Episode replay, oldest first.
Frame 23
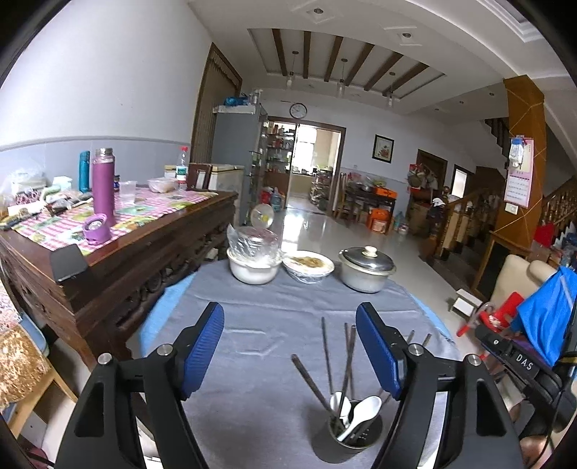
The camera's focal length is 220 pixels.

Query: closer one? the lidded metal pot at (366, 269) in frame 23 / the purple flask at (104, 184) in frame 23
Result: The purple flask
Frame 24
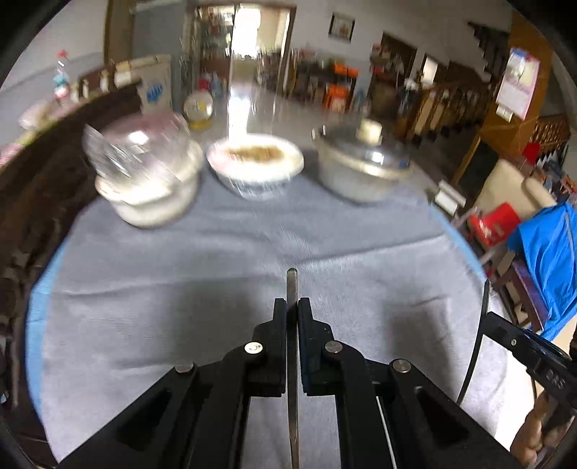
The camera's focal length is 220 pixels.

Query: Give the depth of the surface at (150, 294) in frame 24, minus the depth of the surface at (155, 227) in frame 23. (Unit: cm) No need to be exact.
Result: -23 cm
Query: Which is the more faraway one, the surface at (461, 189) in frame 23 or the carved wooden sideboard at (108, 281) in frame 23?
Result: The surface at (461, 189) in frame 23
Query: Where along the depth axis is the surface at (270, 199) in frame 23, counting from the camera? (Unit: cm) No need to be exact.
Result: 449 cm
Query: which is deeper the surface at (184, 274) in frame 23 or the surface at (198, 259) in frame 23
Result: The surface at (198, 259) in frame 23
